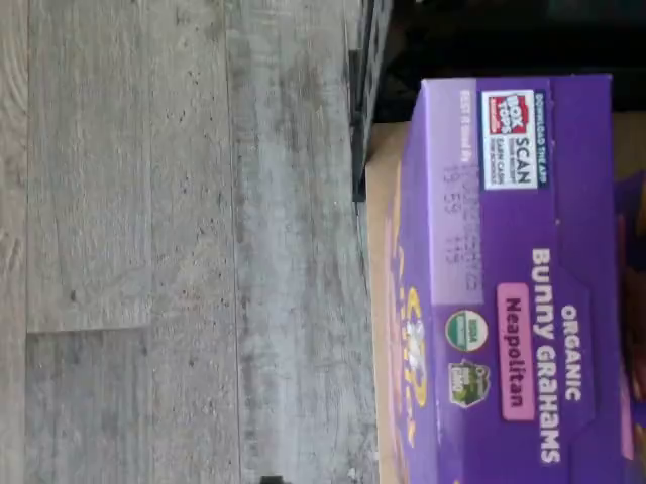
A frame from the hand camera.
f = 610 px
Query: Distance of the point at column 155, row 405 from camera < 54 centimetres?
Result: yes
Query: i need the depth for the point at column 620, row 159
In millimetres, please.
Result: roughly 357 millimetres
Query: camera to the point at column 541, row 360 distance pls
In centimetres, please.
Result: roughly 14.3 centimetres
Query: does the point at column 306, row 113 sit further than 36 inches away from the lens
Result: no
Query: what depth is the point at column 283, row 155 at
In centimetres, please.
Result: roughly 43.2 centimetres
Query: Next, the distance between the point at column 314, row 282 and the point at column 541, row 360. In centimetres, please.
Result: roughly 28.5 centimetres
